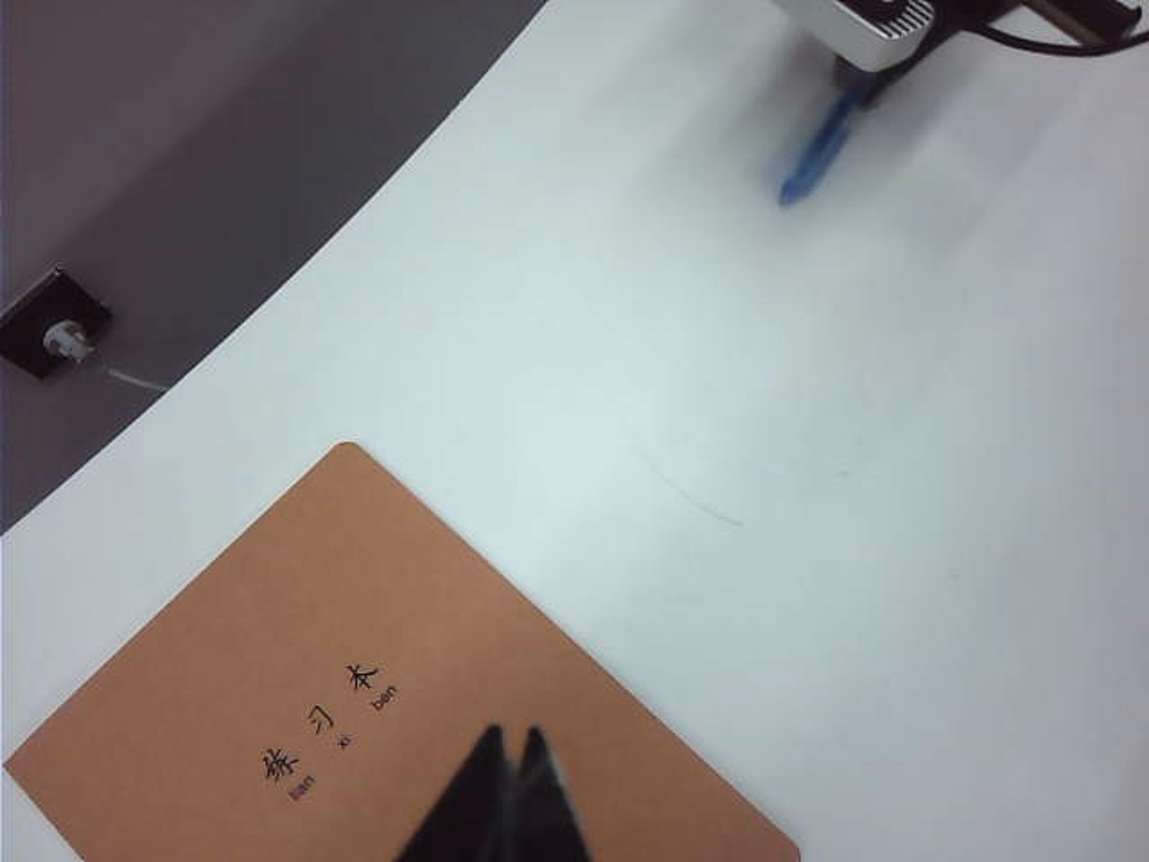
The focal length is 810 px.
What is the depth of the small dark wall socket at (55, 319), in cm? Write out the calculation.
Actual size ≈ 8.5 cm
Edge pixels: (9, 359), (87, 293)
Size in pixels = √((87 − 9)² + (359 − 293)²) = 102 px
Distance = focal length × actual size / size in pixels = 810 × 8.5 / 102 = 67.5 cm
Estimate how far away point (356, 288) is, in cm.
38.5
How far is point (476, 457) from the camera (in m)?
0.358
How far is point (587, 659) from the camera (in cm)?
32.7
